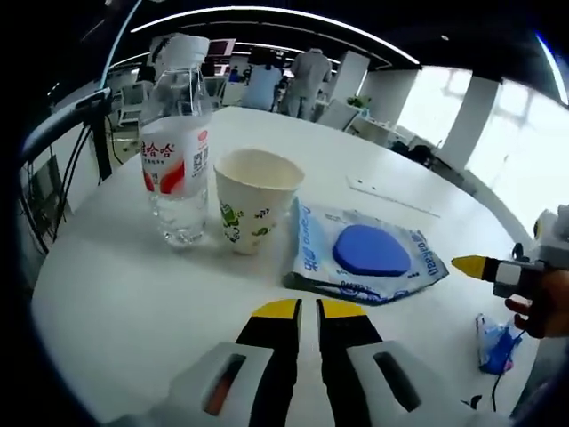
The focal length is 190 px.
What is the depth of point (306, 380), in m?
0.101
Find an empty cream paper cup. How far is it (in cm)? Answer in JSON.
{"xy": [254, 206], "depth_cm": 13.4}
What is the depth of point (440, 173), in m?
2.072
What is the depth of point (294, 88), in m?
1.994
